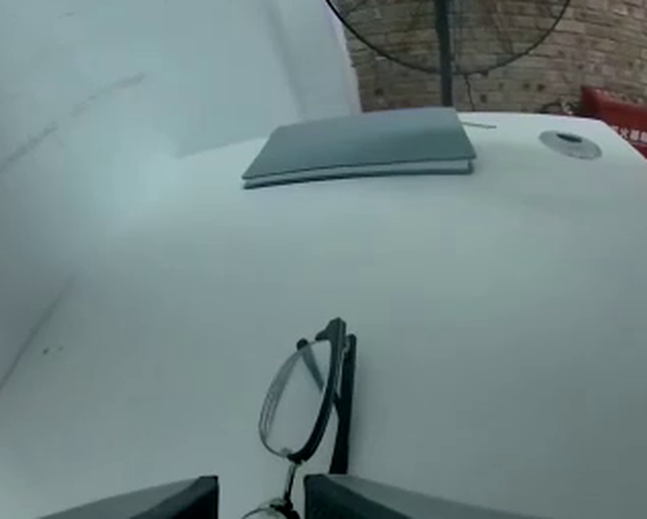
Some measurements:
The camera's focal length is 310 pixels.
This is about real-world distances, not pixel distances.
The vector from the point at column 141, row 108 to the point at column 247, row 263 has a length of 34.2 centimetres.
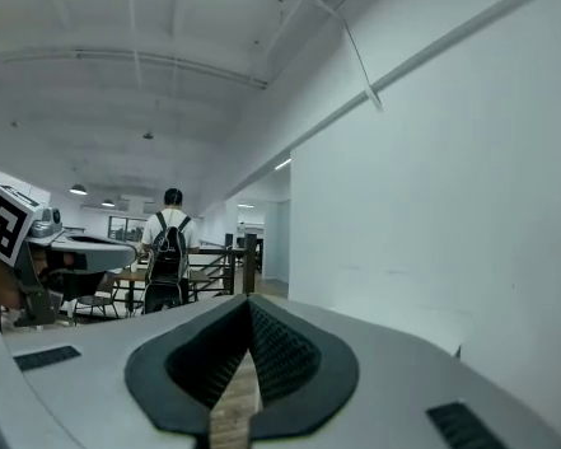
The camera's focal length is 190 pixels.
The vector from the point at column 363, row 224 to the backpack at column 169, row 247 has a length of 145.6 centimetres.
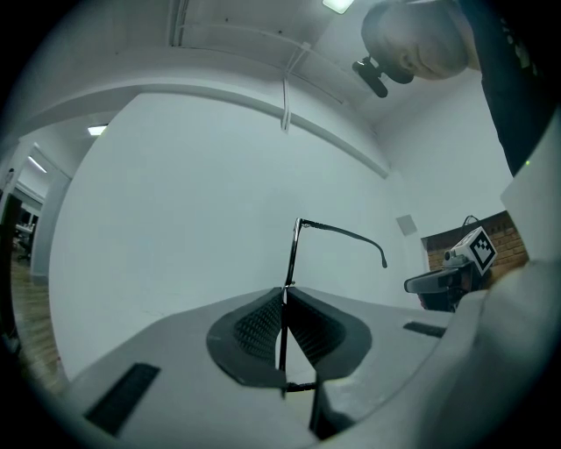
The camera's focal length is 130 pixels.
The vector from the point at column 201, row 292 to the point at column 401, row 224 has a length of 163.8 centimetres.
